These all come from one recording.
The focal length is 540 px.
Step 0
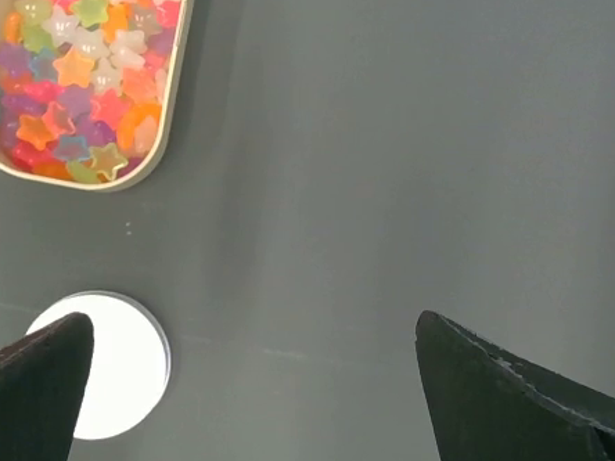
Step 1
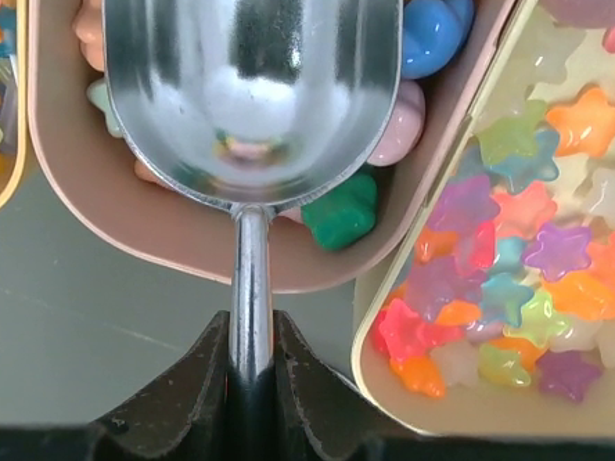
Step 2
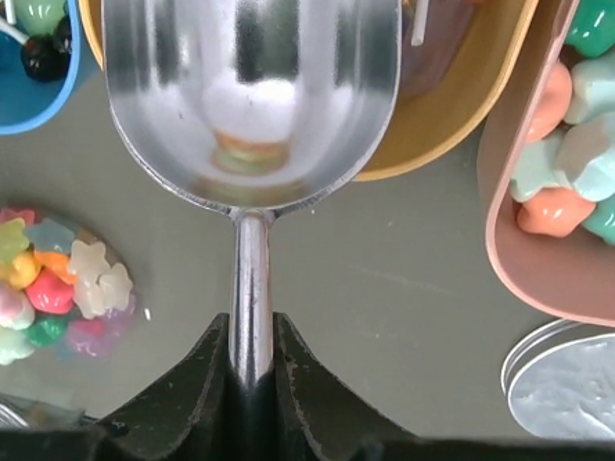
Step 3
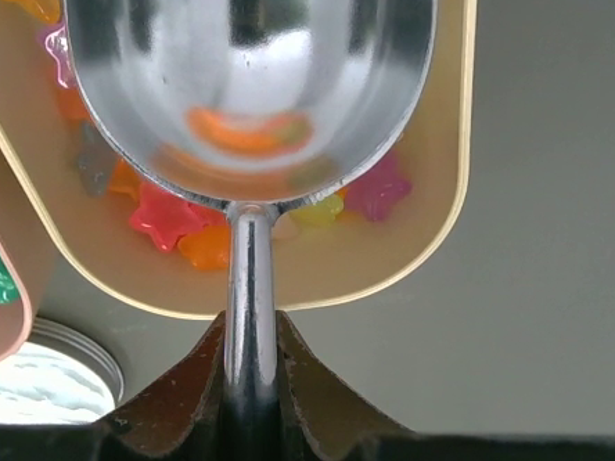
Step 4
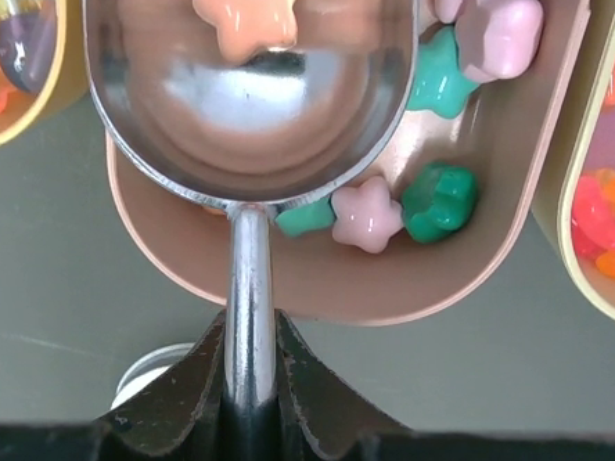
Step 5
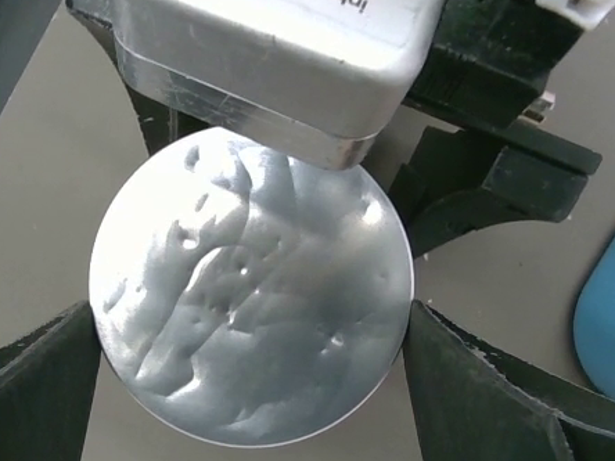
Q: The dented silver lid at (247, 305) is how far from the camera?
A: Looks like 13.8 cm.
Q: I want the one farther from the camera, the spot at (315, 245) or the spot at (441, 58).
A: The spot at (315, 245) is farther.
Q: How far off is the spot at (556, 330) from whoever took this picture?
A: That's 24.9 cm.
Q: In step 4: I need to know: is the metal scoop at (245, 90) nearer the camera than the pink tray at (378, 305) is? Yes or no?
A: Yes.
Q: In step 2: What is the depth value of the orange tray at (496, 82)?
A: Maybe 13.1 cm.
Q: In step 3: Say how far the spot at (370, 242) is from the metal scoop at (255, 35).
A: Somewhere around 6.4 cm.
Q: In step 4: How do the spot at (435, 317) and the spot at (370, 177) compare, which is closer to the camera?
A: the spot at (370, 177)
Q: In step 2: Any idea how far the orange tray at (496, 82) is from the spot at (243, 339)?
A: I'd say 8.4 cm.
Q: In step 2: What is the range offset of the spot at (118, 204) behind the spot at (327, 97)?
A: It's 11.1 cm deeper.
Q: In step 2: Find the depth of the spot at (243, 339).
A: It's 10.5 cm away.
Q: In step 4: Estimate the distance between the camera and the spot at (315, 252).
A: The depth is 16.1 cm.
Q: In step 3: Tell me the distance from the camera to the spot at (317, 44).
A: Somewhere near 10.7 cm.
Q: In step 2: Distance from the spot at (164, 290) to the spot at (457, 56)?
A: Estimated: 16.5 cm.
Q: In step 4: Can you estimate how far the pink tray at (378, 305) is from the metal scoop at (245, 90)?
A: My estimate is 6.8 cm.
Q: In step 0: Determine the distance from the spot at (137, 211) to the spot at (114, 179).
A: 2.9 cm
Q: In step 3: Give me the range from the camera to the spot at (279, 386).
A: Roughly 9.5 cm from the viewpoint.
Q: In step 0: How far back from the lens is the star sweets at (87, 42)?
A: I'd say 29.4 cm.
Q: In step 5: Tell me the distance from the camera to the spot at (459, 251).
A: About 24.5 cm.
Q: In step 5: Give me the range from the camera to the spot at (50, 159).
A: 23.0 cm.
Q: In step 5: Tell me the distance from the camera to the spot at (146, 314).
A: About 13.5 cm.
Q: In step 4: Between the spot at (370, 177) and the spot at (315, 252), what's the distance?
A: Estimated: 2.7 cm.
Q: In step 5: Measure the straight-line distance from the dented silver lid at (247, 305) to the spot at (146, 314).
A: Around 2.6 cm.
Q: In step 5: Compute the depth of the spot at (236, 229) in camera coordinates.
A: Roughly 13.8 cm.
